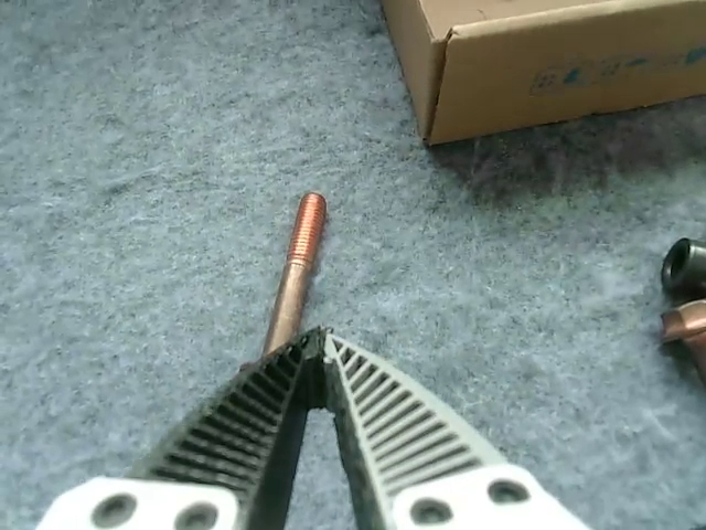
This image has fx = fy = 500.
Q1. Need depth of the surface at x=47, y=261 from the camera.
1: 18.4 centimetres
2: 28.6 centimetres
A1. 1

Q2. camera to the loose bolt seen at x=296, y=271 distance pls
1: 34.3 centimetres
2: 16.7 centimetres
3: 70.3 centimetres
4: 8.1 centimetres
A2. 2

Q3. How far apart, point to point, are the loose bolt seen at x=296, y=271 and the surface at x=47, y=261?
1: 15.2 centimetres
2: 9.5 centimetres
A3. 2

Q4. If I drew a straight line from the surface at x=581, y=455 to the surface at x=357, y=225, how long would it be?
1: 20.3 centimetres
2: 10.3 centimetres
A4. 2

Q5. what depth is the surface at x=421, y=74 at
1: 17.0 centimetres
2: 36.9 centimetres
A5. 1

